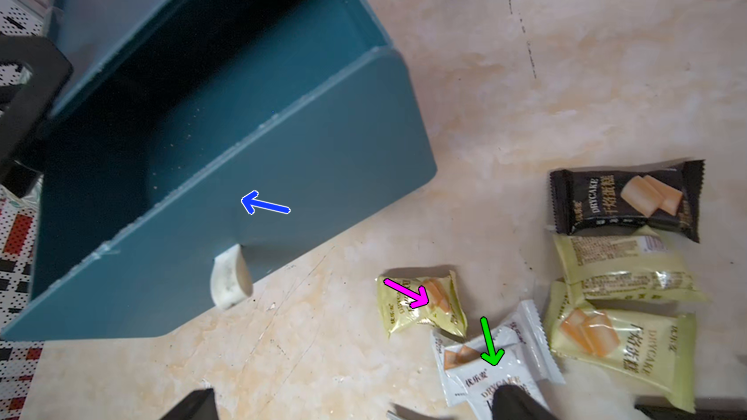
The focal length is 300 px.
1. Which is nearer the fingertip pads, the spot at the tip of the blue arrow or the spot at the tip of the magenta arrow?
spot at the tip of the blue arrow
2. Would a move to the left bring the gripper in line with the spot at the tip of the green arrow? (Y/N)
N.
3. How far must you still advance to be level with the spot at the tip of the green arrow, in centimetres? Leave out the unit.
9
